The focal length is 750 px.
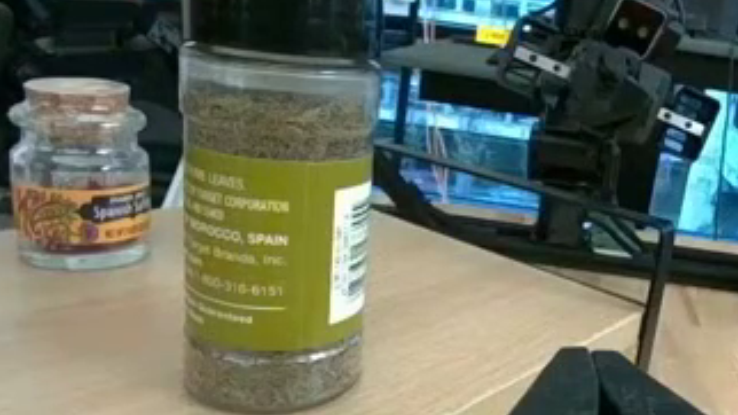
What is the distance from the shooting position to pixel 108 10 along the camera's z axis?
892mm

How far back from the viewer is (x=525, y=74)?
0.574 metres

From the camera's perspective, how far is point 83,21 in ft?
2.870

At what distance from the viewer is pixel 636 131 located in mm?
543

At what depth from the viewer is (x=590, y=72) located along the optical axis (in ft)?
1.789

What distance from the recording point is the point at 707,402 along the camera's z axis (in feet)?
1.582
